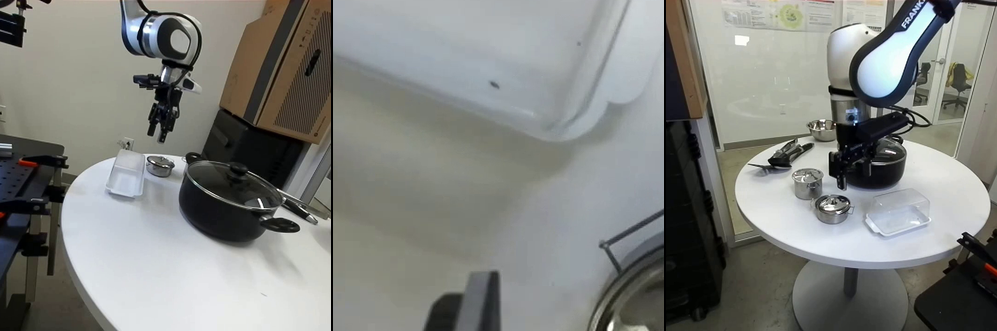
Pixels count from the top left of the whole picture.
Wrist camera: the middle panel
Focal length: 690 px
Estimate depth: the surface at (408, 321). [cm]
30.1 cm

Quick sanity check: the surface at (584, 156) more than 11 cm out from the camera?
Yes

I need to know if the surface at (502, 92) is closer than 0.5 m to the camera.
Yes

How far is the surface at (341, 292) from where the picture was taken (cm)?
30.4 cm

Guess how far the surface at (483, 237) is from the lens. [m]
0.287 m

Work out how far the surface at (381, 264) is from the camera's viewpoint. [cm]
29.8 cm

